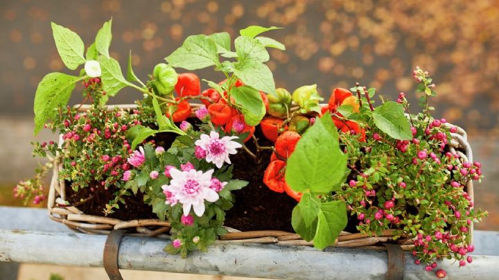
Determine the physical width of the pink chrysanthemum flower at (191, 189). I need it in metres. 0.070
Let's figure out how wide the green leaf at (317, 159) is. I need it in metres. 0.093
Figure out the length of the wicker basket planter at (234, 235). I need it in metres. 0.635
Give me the longest visible dimension of the orange chinese lantern pod at (275, 176). I need it in metres. 0.045
